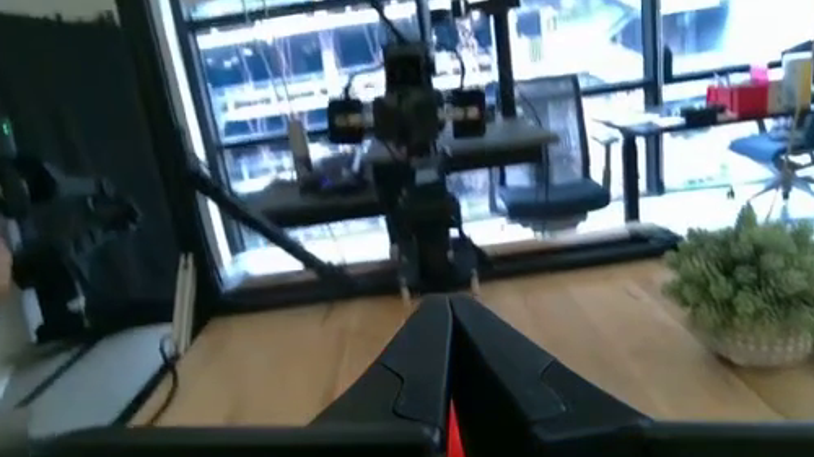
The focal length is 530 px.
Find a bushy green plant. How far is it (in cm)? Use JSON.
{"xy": [754, 287], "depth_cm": 47.4}
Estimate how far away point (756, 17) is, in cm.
353.9
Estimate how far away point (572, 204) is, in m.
2.922
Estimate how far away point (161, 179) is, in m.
0.765
